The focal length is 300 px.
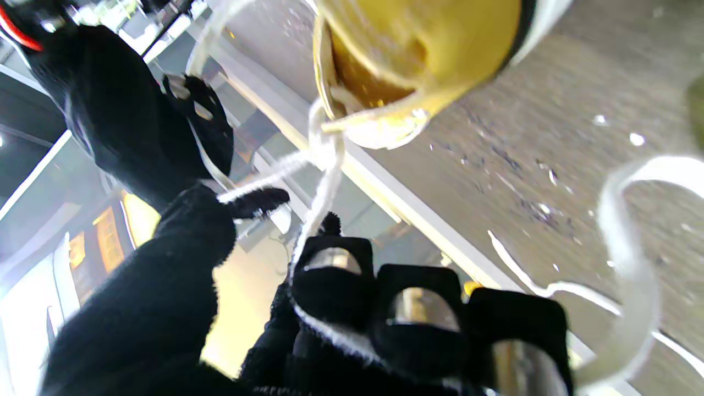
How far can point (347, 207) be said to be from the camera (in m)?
0.546

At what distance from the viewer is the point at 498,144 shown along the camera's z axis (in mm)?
181

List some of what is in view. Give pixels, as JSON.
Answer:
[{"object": "white lace strand", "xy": [324, 165]}]

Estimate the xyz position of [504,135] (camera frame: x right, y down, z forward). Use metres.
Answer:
(0.092, -0.044, 0.169)

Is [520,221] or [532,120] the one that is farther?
[520,221]

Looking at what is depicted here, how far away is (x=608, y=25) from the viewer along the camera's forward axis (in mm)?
86

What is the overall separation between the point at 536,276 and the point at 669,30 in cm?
28.3

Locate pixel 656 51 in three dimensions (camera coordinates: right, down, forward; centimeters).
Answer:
(8.7, -4.5, 8.1)

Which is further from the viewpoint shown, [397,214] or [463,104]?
[397,214]

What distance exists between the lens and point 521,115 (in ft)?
0.478

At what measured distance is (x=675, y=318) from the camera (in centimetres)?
16.7

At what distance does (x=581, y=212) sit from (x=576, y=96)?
8.2 centimetres

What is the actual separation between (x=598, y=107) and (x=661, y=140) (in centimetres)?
2.2

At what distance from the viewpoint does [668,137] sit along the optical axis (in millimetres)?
96

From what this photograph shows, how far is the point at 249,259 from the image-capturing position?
0.551m

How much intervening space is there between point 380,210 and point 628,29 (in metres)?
0.439

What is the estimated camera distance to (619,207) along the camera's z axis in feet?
0.451

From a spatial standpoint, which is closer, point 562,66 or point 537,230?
point 562,66
